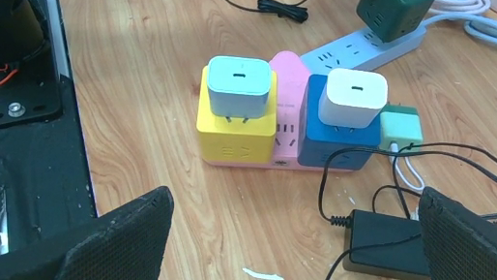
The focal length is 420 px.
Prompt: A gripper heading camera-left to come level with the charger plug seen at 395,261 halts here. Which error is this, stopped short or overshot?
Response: Overshot

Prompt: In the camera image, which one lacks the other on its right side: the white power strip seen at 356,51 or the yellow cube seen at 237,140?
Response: The white power strip

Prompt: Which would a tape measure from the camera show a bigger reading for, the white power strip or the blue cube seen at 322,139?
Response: The white power strip

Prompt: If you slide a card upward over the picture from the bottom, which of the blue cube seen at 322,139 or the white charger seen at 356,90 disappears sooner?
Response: The blue cube

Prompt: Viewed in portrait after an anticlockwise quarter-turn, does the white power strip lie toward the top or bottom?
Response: Top

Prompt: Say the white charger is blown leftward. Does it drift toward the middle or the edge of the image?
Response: The middle

